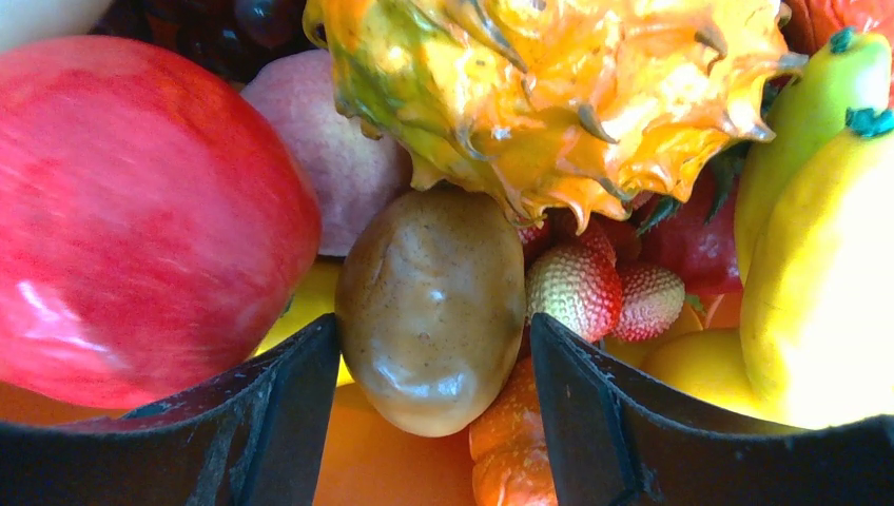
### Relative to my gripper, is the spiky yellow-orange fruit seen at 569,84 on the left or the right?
Right

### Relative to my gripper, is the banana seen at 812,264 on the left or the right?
Right

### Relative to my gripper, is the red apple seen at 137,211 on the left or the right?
Left

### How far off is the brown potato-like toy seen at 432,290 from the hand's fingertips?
Around 0.032 m

